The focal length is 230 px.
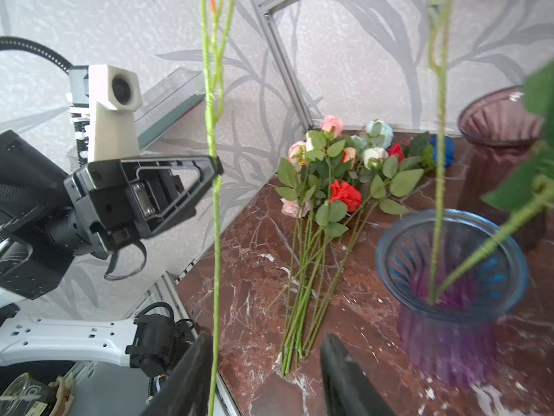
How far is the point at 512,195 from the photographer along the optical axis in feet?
0.49

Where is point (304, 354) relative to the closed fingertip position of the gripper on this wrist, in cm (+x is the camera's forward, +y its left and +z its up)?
(32.2, -5.3, -19.1)

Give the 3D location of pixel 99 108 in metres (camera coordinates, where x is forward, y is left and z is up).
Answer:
(0.183, 0.146, 0.076)

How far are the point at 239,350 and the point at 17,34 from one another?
2.412 feet

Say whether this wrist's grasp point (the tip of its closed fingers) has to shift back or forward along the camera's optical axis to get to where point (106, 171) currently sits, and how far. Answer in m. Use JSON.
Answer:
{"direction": "forward", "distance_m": 0.082}

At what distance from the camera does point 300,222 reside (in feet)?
1.84

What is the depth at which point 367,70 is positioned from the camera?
0.65m

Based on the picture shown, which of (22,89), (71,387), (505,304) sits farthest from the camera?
(71,387)

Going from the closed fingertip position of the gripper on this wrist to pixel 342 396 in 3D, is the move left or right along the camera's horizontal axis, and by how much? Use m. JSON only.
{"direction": "right", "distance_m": 0.026}

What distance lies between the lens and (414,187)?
1.597 feet

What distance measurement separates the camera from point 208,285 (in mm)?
630

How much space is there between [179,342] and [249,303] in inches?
6.27

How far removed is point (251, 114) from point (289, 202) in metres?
0.38

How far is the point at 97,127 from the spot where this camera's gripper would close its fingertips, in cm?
20.2

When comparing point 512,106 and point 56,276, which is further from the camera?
point 512,106

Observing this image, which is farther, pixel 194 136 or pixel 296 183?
pixel 194 136

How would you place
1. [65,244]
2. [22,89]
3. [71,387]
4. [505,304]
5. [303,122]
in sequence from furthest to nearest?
[303,122], [71,387], [22,89], [65,244], [505,304]

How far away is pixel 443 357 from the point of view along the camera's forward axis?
27.0cm

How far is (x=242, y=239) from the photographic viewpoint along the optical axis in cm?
68.2

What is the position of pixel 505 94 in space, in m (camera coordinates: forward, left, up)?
(0.301, -0.273, 0.128)

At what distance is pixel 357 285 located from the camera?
453 millimetres

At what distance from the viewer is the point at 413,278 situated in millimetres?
255

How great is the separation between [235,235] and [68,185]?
0.55 meters

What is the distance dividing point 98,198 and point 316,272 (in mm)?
423

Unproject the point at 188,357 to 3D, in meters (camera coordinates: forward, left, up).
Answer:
(0.075, 0.030, -0.046)

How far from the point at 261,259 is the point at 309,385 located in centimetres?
27.7

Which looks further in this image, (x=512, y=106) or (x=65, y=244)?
(x=512, y=106)
